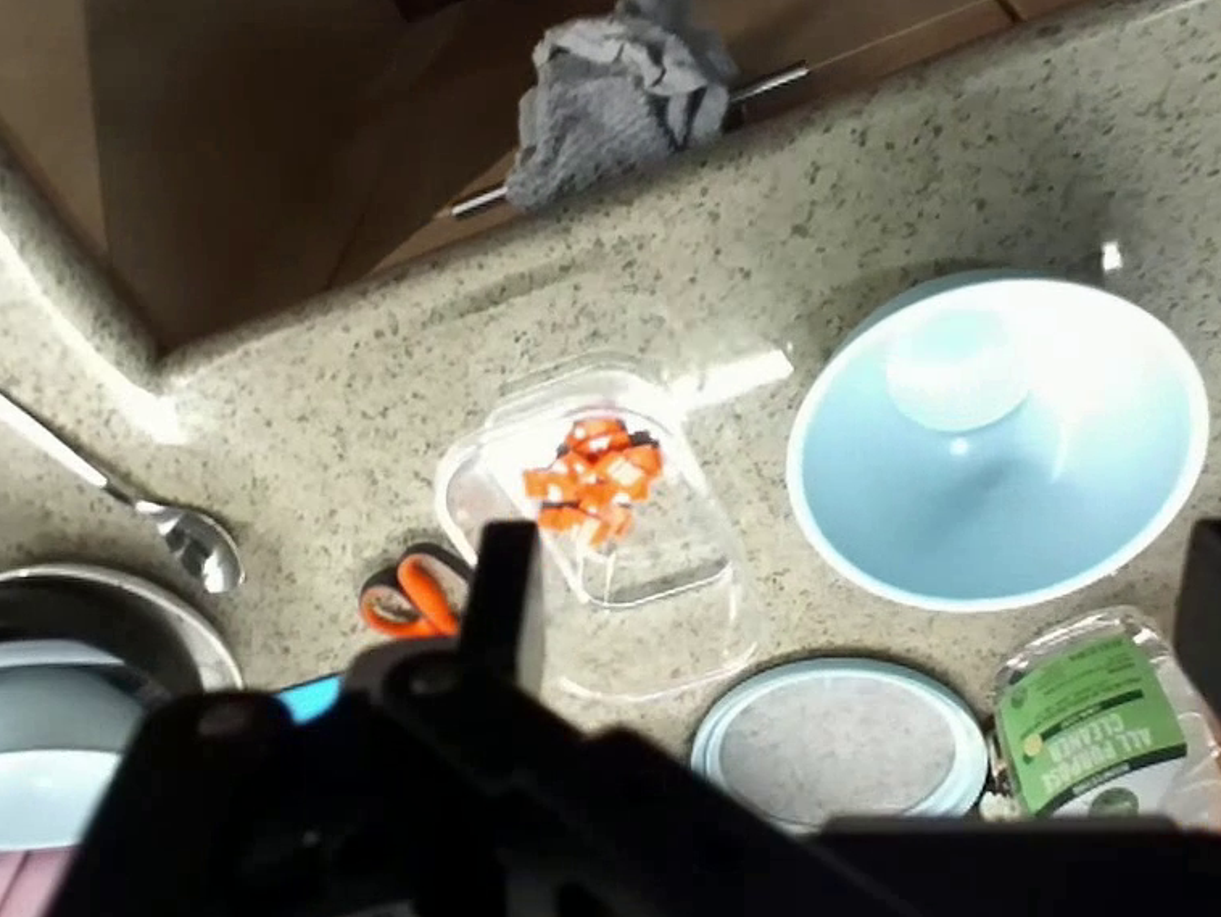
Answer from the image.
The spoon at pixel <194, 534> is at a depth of 0.653 metres.
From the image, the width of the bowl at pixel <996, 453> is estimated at 0.182 metres.
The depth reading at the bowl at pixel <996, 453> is 0.596 metres.
